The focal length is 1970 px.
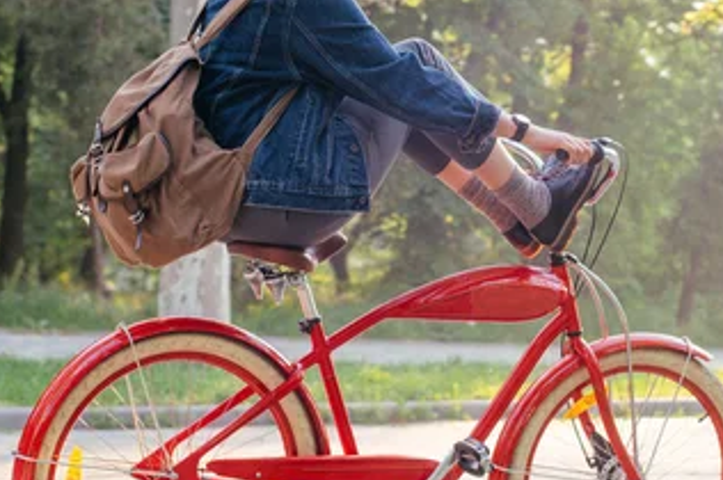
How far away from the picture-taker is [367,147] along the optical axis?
187 inches

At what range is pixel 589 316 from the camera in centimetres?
586

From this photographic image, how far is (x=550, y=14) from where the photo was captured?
33.4 metres

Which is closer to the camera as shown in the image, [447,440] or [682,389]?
[682,389]

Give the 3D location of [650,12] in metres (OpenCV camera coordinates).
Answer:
(5.00, -3.94, 33.71)

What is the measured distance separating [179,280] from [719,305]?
29.6 m

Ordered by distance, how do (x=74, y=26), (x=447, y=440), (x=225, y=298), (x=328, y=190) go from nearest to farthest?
(x=328, y=190)
(x=447, y=440)
(x=225, y=298)
(x=74, y=26)

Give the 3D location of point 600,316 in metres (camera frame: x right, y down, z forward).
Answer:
(0.64, 0.21, 5.25)

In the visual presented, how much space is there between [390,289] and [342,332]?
2811 centimetres

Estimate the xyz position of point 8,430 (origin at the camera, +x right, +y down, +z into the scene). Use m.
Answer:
(-1.94, 1.05, 11.00)

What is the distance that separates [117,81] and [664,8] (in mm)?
10109

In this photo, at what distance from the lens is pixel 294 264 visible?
4.71 meters

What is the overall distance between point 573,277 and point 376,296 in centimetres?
2739

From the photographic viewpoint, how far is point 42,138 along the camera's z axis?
111ft

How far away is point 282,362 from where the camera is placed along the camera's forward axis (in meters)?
4.87

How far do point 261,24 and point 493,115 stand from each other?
587 millimetres

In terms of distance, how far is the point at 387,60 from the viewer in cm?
458

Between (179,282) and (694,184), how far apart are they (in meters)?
28.7

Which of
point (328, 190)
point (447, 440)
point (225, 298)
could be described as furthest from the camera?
point (225, 298)

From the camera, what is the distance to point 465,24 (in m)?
32.1

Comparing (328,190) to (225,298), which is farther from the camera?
(225,298)

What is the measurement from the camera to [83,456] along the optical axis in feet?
15.3

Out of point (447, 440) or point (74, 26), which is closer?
point (447, 440)
